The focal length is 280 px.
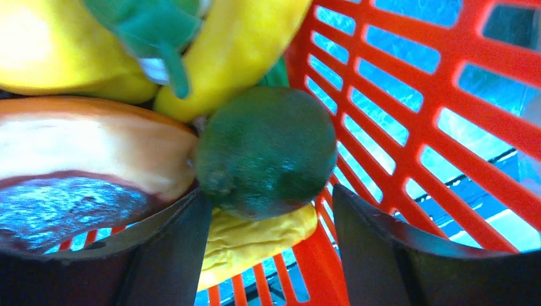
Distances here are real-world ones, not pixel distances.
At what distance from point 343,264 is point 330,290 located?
5.6 centimetres

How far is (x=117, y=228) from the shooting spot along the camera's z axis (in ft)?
0.494

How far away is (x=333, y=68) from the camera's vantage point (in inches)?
5.58

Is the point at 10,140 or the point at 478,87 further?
the point at 478,87

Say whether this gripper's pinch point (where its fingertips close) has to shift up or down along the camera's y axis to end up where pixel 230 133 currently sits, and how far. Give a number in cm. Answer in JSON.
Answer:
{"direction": "up", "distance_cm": 2.7}

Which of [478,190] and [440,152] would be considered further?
[478,190]

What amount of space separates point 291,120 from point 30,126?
97 millimetres

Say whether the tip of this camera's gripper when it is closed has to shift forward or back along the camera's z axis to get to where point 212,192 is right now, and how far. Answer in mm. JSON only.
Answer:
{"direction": "back", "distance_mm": 32}

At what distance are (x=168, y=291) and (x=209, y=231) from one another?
0.055m

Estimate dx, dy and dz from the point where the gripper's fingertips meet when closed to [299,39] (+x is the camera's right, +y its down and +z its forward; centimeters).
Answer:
(1.7, -8.8, 1.8)

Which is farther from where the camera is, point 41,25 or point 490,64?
point 41,25

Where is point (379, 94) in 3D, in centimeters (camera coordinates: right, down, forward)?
(4.3, -2.5, 11.3)

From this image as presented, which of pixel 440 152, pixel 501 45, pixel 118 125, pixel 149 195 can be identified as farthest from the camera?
pixel 149 195

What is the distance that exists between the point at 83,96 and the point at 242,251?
108 millimetres

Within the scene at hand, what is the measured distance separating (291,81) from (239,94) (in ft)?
0.230

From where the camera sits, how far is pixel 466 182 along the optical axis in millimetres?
315

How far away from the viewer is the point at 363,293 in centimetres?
9.5

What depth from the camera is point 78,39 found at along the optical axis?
0.100m

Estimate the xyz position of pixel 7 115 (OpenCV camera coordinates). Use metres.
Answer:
(-0.094, -0.014, 0.097)

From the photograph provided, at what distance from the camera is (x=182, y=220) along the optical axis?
3.82 inches

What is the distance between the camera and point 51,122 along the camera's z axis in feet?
0.340

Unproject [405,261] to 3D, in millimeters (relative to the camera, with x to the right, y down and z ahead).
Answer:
(31, 25, 65)

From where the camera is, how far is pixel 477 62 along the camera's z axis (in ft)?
0.244

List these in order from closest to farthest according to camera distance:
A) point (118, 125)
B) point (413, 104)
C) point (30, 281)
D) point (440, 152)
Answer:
point (30, 281), point (440, 152), point (118, 125), point (413, 104)

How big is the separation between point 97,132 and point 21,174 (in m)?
0.030

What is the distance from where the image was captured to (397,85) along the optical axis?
0.713 feet

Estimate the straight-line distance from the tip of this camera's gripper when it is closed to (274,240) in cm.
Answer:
3.4
